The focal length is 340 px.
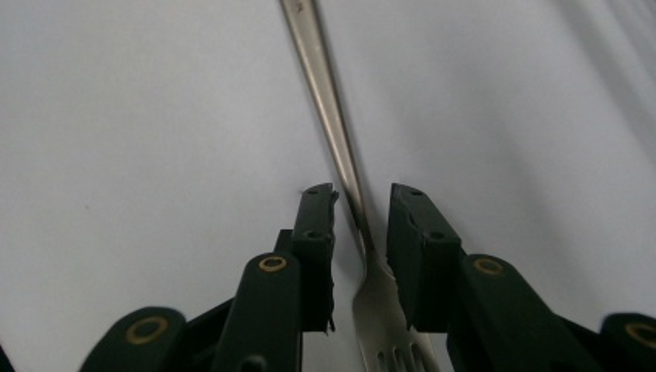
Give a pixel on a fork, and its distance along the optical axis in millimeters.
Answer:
(341, 155), 116 millimeters

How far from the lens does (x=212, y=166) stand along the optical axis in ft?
0.39

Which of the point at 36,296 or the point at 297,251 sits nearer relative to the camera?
the point at 297,251

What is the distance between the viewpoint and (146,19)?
121 millimetres

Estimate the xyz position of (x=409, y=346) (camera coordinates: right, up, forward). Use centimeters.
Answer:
(2.3, -4.6, 9.6)

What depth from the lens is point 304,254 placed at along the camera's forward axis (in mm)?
73

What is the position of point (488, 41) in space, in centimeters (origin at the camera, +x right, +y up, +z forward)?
(5.6, 5.1, 11.7)

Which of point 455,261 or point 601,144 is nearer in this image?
point 455,261

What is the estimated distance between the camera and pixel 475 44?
0.384 ft

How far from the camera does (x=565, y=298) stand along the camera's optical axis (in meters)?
0.11

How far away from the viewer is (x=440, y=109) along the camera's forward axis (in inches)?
4.60

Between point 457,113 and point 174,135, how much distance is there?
0.328 ft

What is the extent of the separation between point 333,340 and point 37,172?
0.12m

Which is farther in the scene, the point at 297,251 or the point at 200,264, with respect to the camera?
the point at 200,264

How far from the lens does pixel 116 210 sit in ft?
0.39

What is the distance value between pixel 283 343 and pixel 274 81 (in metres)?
0.09

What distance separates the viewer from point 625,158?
11.4 cm

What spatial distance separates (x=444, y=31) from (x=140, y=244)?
131 millimetres
